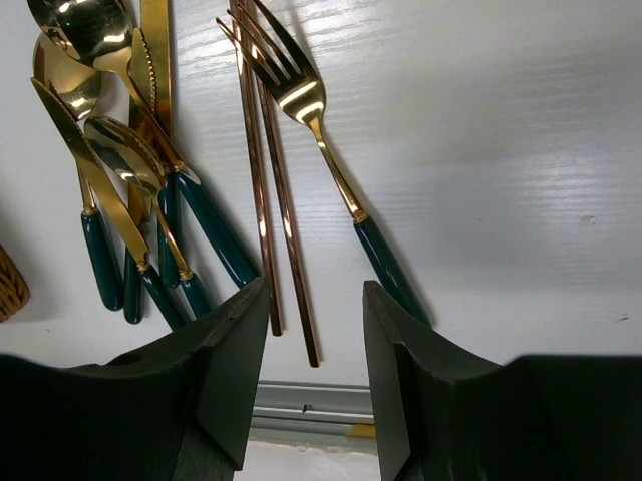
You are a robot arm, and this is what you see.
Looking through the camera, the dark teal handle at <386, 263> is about 21 cm away.
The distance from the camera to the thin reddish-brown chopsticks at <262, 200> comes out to 21 cm.
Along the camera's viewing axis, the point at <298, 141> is 19 cm out.
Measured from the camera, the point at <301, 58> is 17 cm away.
